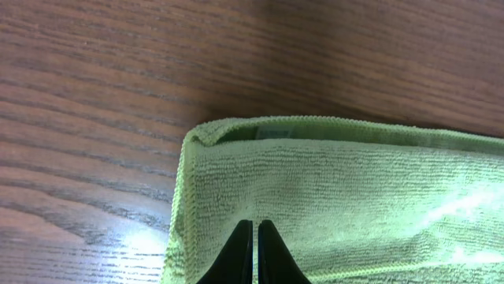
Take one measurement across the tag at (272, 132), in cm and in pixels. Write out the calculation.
Actual span ≈ 2.0 cm
Opposite edges: (257, 132), (290, 132)
Span in the image = 290 − 257 = 33 px
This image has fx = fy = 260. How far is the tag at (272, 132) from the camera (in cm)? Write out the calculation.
Depth = focal length × actual span ÷ span in the image = 260 × 2.0 ÷ 33 = 15.8 cm
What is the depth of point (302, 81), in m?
0.154
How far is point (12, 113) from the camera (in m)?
0.130
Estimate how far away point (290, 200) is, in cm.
14.0
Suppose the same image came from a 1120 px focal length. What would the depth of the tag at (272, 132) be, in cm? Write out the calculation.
Depth = focal length × actual span ÷ span in the image = 1120 × 2.0 ÷ 33 = 67.9 cm
